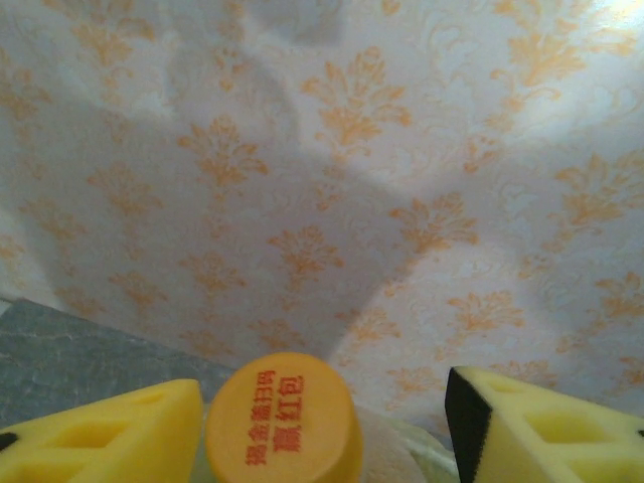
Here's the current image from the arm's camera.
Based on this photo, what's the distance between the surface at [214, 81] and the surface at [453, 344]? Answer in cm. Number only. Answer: 27.2
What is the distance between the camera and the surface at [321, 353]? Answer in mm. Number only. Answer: 389
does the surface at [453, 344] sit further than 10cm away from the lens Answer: Yes
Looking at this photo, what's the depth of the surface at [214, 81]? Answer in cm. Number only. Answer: 21.5
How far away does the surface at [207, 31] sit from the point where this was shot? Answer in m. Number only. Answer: 0.197
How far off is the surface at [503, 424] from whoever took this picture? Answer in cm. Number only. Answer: 6.5
